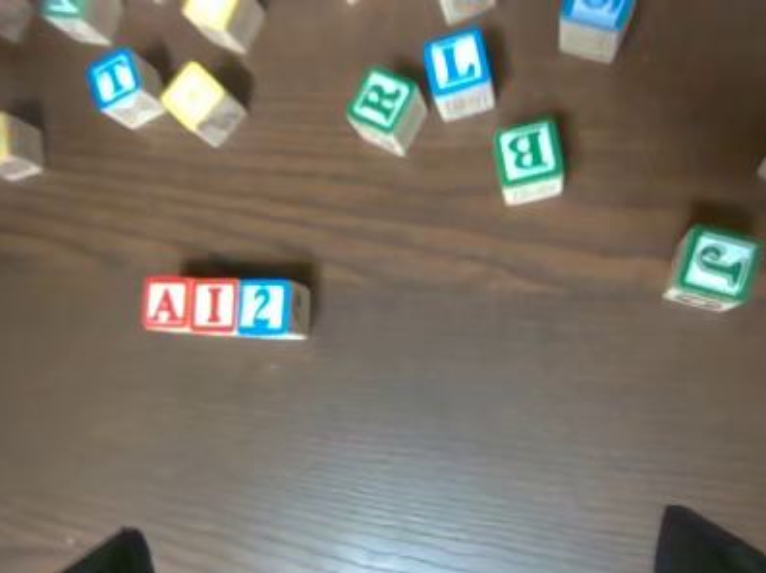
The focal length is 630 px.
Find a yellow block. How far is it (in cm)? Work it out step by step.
Location: (193, 95)
Edge pixels: (174, 114), (211, 77)
Apparent size = sqrt((211 - 174)^2 + (114 - 77)^2) = 52 px
True size ≈ 3.0 cm
Depth = focal length * true size / apparent size = 630 * 3.0 / 52 = 36.3 cm
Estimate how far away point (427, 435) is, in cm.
34.1
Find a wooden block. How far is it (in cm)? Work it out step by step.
Location: (386, 114)
Edge pixels: (357, 94), (419, 125)
Apparent size = sqrt((419 - 357)^2 + (125 - 94)^2) = 69 px
True size ≈ 3.7 cm
Depth = focal length * true size / apparent size = 630 * 3.7 / 69 = 33.8 cm
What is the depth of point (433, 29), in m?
0.35
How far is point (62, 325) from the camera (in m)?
0.41
